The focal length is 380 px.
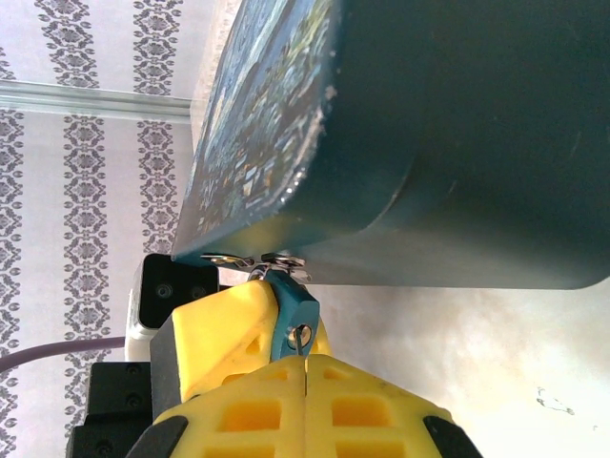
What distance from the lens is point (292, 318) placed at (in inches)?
4.42

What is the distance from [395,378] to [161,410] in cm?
12.7

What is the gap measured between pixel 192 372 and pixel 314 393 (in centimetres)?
5.4

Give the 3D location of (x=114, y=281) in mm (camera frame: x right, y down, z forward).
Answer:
(-355, 91, 695)

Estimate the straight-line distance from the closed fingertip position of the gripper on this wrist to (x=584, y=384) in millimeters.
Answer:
91

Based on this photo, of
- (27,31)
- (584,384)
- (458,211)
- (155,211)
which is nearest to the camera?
(458,211)

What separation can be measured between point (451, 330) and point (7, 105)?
86.8 cm

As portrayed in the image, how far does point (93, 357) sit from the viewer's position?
648 millimetres

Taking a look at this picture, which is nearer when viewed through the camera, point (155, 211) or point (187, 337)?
point (187, 337)

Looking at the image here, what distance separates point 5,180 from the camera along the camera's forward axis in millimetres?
668

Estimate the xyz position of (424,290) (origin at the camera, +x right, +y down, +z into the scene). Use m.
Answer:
(0.057, 0.027, 0.179)

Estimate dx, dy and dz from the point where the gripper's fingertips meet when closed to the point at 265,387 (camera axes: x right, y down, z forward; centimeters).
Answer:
(-0.8, -0.5, -2.0)

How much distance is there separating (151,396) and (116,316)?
0.602m

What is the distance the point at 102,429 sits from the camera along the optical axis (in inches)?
5.50

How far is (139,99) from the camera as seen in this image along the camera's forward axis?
2.565 ft

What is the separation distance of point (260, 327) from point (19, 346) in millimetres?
693

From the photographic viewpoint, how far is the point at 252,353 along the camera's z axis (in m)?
0.115

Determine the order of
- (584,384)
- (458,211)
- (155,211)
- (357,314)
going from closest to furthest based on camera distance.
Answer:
(458,211) < (584,384) < (357,314) < (155,211)

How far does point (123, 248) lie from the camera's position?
0.717m

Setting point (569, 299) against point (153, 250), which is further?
point (153, 250)

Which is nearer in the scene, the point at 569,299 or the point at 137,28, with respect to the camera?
the point at 569,299

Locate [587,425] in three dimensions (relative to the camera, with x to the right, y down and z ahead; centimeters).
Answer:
(8.8, 6.0, 11.6)

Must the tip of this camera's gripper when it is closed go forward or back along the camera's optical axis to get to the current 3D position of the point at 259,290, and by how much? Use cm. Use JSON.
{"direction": "forward", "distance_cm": 2.8}

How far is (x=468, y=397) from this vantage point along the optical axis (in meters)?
0.157

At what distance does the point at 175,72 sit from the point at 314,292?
0.628m

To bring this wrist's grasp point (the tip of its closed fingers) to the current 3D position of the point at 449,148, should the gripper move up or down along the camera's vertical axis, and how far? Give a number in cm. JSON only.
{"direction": "up", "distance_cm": 4.7}

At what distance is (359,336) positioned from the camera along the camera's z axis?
23.2cm
